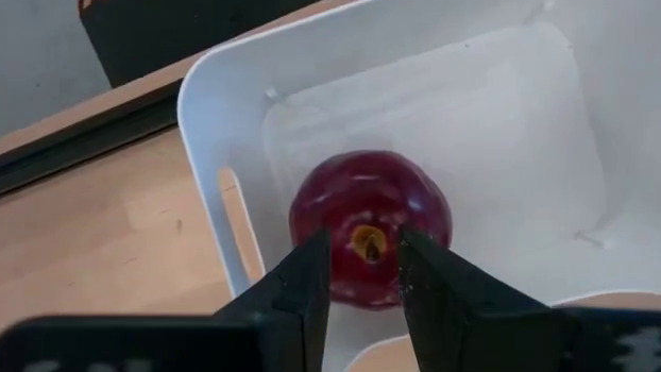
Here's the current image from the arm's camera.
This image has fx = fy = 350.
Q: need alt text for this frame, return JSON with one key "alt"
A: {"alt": "Black gripper fingers near a dark red round fruit in a white bin on a light wood-look surface"}
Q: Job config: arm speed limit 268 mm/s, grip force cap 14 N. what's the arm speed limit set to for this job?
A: The arm speed limit is 268 mm/s.
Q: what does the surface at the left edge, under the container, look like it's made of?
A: It looks like light-coloured wood or a wood-effect laminate.
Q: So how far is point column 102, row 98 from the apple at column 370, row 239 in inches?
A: It's about 7.7 inches.
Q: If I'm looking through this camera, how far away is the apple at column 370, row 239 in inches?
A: Around 5.0 inches.
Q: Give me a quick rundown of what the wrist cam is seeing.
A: A white bin with a handle slot sits on a light wood-look surface, with a single dark red, round fruit-like item inside. Two black gripper fingers come up from the bottom of the frame, right by the item. A dark strip and a grey area show at the upper left.
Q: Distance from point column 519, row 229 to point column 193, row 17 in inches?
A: It's about 9.3 inches.
